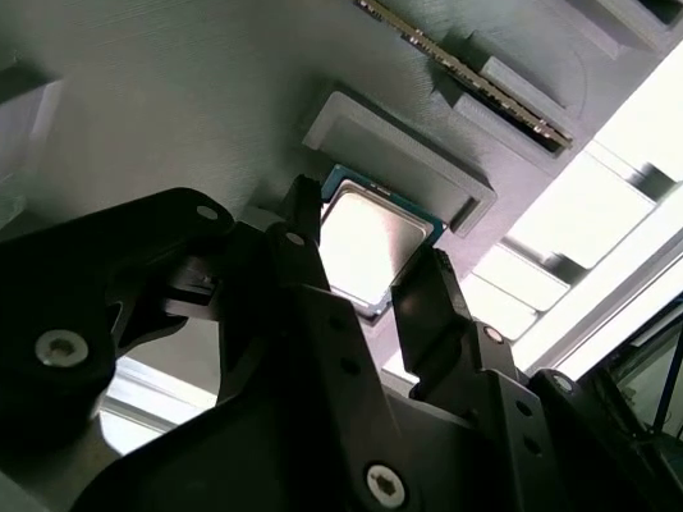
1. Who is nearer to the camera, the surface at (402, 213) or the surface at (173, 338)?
the surface at (402, 213)
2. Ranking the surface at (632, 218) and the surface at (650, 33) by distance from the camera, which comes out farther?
the surface at (632, 218)
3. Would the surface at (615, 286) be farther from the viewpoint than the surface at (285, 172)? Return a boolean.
true
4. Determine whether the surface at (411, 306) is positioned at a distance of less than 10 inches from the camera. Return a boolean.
true
